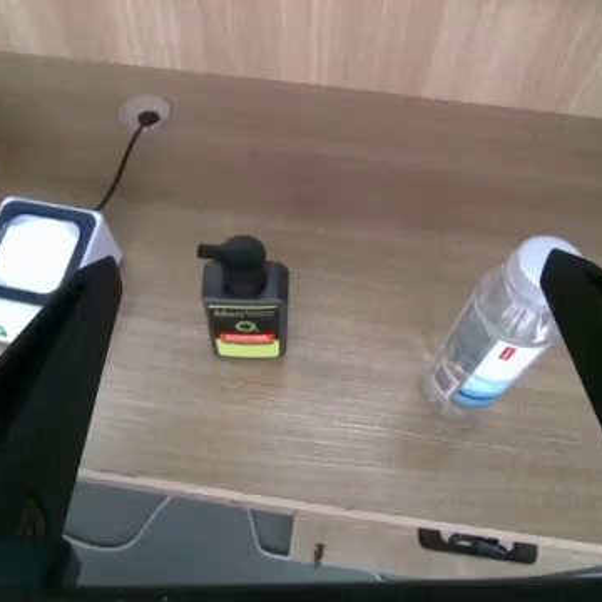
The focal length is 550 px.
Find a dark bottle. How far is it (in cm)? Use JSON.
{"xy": [244, 281], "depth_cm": 38.2}
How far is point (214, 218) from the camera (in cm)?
57.1
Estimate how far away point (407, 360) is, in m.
0.495
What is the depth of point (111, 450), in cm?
44.0
